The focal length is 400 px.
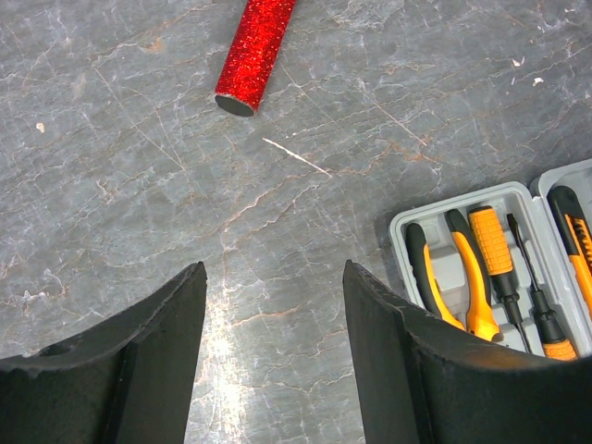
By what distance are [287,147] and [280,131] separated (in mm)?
15

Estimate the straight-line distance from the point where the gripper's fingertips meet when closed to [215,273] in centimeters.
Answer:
20.0

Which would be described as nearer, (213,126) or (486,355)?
(486,355)

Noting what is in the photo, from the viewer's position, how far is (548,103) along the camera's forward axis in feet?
1.208

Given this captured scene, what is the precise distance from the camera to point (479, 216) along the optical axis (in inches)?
12.98

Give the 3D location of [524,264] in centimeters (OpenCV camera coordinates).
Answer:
(18.6, 3.4, 33.1)

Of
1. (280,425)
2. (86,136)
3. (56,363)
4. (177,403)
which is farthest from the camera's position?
(86,136)

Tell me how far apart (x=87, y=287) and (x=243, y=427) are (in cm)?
17.6

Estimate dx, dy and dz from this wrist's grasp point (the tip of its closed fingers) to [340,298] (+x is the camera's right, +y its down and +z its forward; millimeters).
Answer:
(45, 45, 190)

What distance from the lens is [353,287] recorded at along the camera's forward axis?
130 millimetres

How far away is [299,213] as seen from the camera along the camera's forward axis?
0.347 metres

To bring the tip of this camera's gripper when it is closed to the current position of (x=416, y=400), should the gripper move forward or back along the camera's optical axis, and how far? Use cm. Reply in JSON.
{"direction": "back", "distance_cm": 7.6}

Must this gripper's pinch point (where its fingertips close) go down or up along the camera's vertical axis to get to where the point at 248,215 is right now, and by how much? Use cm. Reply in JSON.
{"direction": "up", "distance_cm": 2.5}

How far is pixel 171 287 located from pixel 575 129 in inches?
15.58

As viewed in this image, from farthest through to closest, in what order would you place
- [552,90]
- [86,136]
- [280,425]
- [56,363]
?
[552,90] → [86,136] → [280,425] → [56,363]

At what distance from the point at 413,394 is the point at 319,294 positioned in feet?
0.873

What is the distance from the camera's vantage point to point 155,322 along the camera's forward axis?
8.9 cm

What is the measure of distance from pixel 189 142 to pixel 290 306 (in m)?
0.168

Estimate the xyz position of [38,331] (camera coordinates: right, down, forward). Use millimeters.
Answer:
(-217, 92, 326)

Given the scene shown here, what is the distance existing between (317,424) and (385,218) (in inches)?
7.07

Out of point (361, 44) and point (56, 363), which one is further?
point (361, 44)

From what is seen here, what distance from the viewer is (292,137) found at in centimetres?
35.5

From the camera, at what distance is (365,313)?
4.45 inches

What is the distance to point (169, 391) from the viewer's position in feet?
0.316

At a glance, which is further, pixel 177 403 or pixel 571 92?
pixel 571 92

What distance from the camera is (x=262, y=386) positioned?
32.8cm

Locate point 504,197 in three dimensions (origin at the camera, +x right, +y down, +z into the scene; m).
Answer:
(0.174, -0.021, 0.341)
